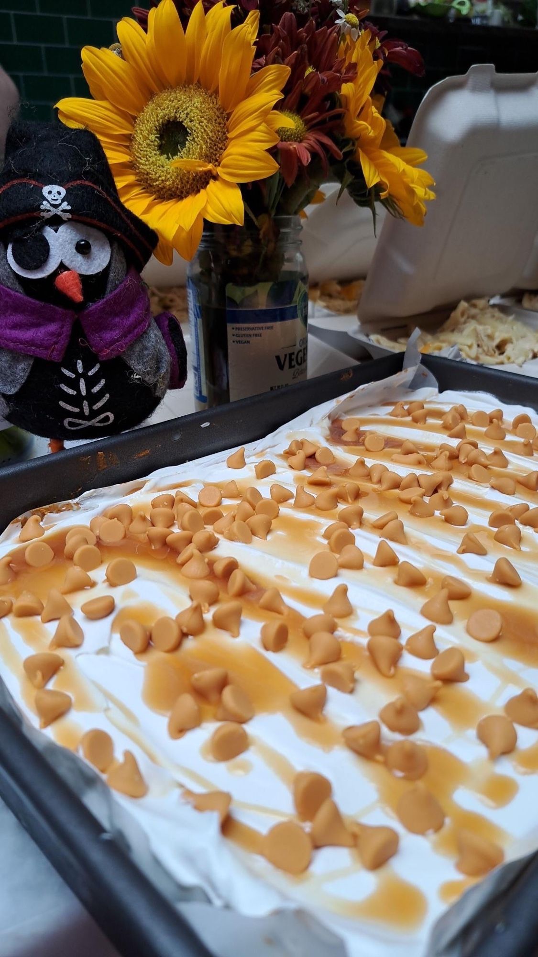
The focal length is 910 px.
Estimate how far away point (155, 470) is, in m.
0.63
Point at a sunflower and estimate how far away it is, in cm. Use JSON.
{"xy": [381, 139], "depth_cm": 64.2}
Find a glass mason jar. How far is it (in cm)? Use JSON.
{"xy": [247, 310], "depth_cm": 66.5}
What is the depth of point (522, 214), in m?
0.87
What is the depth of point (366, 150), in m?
0.63
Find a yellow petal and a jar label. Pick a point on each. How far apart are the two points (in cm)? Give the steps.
Yellow petal: pixel (236, 65), depth: about 55.9 cm
Jar label: pixel (265, 340), depth: about 68.0 cm
Gap across the image: about 15.1 cm
Depth gap = 68.0 - 55.9 = 12.1 cm
Distance = sqrt(gap across the image^2 + depth gap^2) = sqrt(15.1^2 + 12.1^2) = 19.3 cm
